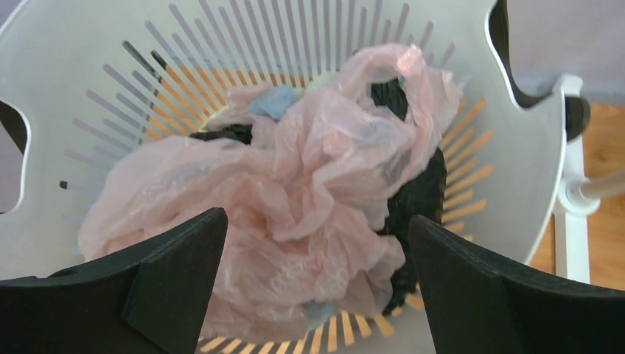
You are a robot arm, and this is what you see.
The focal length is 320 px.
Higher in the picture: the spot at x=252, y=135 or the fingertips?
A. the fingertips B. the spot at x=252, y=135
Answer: B. the spot at x=252, y=135
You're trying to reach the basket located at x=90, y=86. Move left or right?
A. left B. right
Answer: A. left
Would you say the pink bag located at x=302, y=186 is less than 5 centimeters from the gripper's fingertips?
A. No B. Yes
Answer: B. Yes
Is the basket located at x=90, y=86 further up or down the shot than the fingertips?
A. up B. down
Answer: A. up
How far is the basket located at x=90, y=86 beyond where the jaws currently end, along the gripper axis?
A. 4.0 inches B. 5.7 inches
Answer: B. 5.7 inches
